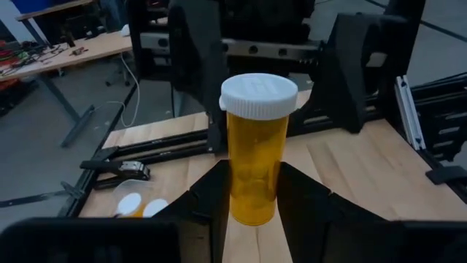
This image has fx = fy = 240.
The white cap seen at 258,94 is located 46 mm from the end effector's fingertips.
